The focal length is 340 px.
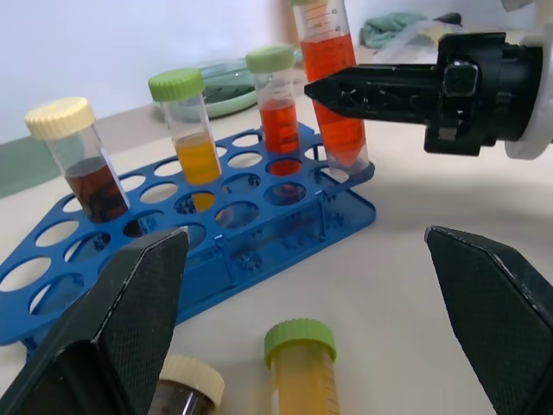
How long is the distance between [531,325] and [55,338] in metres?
0.082

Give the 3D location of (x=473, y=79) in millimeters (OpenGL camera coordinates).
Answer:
(91, 60, -158)

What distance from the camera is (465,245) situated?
82 millimetres

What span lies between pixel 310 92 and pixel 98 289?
175 millimetres

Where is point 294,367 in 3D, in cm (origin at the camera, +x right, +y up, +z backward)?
(0.7, -6.9, -15.0)

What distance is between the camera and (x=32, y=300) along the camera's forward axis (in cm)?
18.0

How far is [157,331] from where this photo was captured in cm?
7.7

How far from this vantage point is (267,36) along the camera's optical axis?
0.650 m

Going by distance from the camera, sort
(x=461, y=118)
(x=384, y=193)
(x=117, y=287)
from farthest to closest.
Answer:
(x=384, y=193), (x=461, y=118), (x=117, y=287)

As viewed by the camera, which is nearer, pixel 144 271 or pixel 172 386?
pixel 144 271

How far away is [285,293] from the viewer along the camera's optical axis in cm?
21.4

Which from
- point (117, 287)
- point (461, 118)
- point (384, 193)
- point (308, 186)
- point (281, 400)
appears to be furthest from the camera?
point (384, 193)

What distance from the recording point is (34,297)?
0.182 metres

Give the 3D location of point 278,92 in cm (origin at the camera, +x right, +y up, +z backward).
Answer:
(0.1, 8.5, -24.7)

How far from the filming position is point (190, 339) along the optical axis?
19.6 cm

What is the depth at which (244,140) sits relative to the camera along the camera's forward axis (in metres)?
0.343

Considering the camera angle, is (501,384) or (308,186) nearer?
(501,384)

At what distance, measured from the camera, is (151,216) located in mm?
229

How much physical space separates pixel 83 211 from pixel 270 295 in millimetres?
145

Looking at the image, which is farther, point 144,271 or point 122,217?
point 122,217

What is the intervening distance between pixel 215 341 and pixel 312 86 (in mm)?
158

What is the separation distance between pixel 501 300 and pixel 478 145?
134 millimetres

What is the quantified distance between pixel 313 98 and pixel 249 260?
0.114 metres
